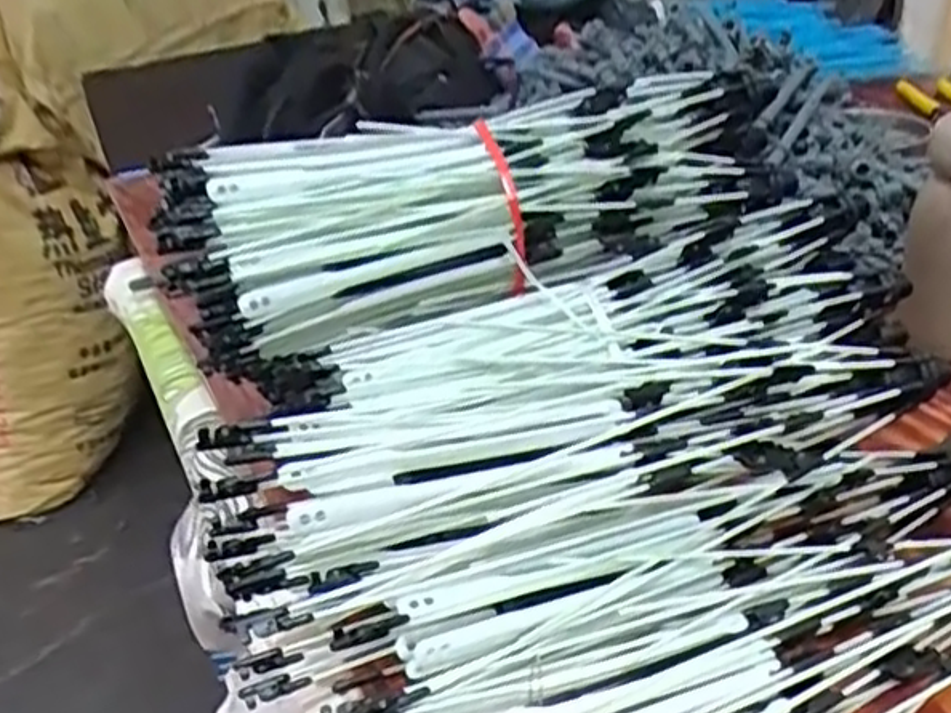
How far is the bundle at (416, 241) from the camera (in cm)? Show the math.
Edge pixels: (159, 270), (747, 175)
Actual size: about 31.4 cm
Size in pixels = sqrt((747 - 159)^2 + (270 - 175)^2) = 596 px
Focal length: about 960 px
Distance from the camera = focal length * actual size / size in pixels = 960 * 31.4 / 596 = 50.6 cm
